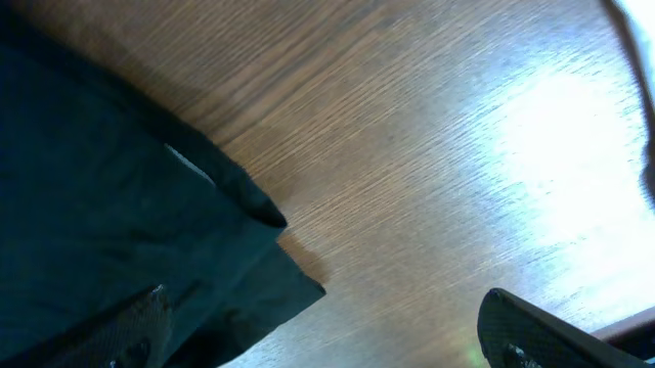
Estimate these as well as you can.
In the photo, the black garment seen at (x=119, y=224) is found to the left of the gripper.
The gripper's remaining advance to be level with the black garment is 119 millimetres.
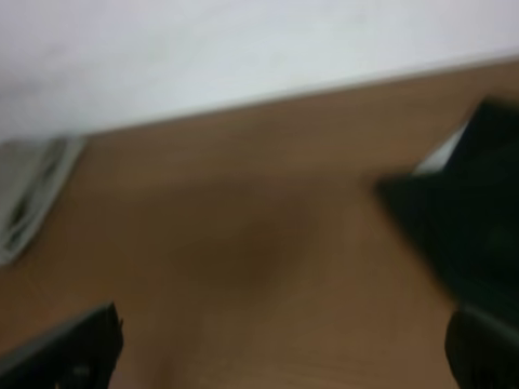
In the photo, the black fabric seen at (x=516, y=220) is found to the right of the gripper.
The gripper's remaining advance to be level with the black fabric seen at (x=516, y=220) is 238 millimetres.
